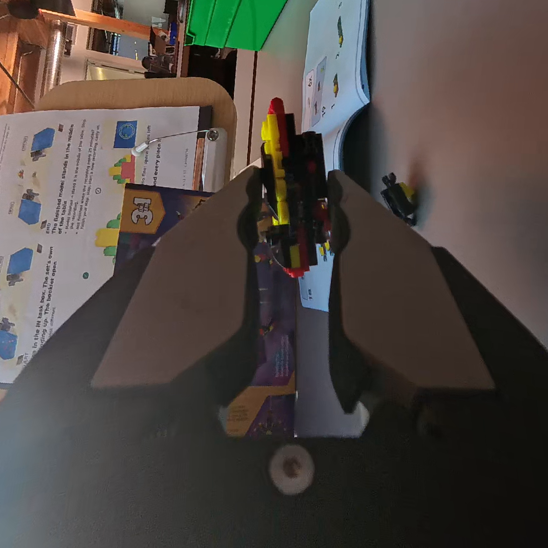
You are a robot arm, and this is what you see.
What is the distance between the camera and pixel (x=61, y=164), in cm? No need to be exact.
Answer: 40cm
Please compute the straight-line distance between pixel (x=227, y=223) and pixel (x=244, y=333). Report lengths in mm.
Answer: 36mm
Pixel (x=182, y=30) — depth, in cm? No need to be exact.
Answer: 303cm
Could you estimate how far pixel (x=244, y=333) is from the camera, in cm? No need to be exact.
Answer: 8cm
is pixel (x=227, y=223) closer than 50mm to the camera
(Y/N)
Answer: N
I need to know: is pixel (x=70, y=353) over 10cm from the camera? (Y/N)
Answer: N
